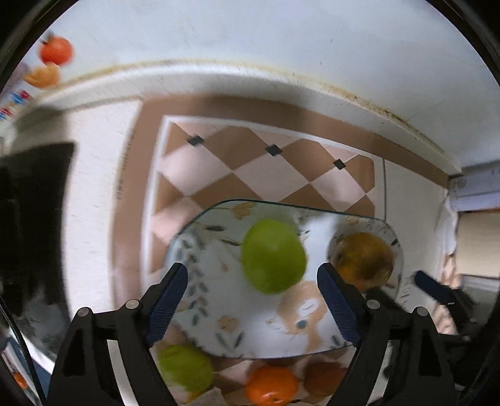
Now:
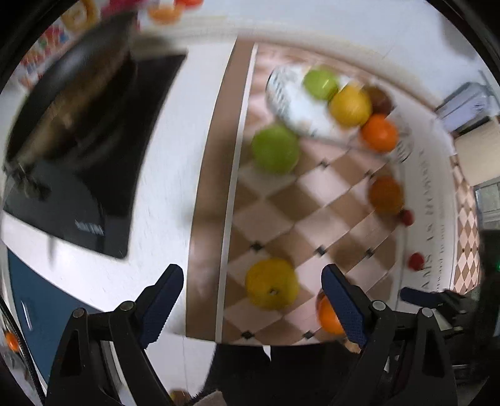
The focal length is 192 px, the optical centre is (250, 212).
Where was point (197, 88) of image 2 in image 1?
[90, 227]
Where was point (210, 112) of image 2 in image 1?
[111, 279]
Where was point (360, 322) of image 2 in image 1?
on the gripper
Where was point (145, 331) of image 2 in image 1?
on the gripper
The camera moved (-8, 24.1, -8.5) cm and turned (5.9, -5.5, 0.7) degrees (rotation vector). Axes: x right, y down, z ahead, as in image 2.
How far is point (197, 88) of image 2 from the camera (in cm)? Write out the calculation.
Match in image 1: (90, 227)
Lens distortion: too large to triangulate
Estimated depth ≈ 26.1 cm
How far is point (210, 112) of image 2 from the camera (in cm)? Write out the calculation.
Match in image 1: (111, 279)
Lens distortion: too large to triangulate
Estimated depth ≈ 25.3 cm
